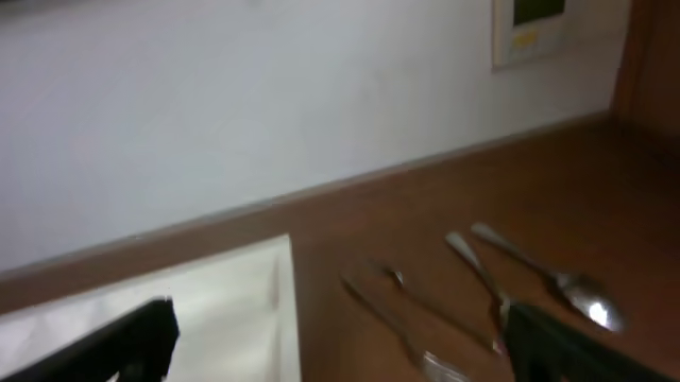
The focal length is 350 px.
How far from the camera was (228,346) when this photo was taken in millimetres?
385

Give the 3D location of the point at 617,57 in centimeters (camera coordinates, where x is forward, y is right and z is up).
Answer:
(57.4, 47.2, 22.2)

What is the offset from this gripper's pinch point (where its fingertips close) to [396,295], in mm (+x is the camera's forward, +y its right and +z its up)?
(310, 71, -90)

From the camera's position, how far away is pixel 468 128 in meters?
0.61

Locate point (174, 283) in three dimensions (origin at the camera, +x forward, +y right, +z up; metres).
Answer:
(0.442, -0.209, -0.122)

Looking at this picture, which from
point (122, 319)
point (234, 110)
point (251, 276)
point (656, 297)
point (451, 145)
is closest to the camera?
point (122, 319)

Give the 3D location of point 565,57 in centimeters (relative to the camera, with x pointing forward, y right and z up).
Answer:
(56.2, 37.7, 21.8)

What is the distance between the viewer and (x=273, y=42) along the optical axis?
49.8 centimetres

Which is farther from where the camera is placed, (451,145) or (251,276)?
(451,145)

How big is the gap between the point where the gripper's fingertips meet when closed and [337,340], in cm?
30.9

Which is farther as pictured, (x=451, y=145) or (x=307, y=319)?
(x=451, y=145)

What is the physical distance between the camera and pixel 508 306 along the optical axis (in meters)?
0.36

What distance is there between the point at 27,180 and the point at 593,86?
0.97 m

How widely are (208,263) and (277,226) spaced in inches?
5.64

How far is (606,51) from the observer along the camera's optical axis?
0.56 meters

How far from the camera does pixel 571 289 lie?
1.133ft

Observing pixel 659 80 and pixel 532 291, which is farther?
pixel 659 80

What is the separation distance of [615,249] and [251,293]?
1.442ft

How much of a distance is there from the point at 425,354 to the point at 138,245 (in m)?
0.52

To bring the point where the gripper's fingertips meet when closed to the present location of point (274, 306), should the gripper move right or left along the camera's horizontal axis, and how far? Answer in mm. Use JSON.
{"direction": "left", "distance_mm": 76}

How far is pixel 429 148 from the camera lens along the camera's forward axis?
625mm

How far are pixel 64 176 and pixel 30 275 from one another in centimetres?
20.4

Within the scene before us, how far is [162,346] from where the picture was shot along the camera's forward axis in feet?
0.29

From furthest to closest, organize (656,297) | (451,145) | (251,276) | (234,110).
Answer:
(451,145) → (234,110) → (251,276) → (656,297)

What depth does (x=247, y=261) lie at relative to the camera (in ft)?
1.46

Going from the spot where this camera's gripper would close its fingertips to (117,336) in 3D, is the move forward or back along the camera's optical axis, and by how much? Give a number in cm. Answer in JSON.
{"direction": "back", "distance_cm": 2.4}

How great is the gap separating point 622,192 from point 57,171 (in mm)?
848
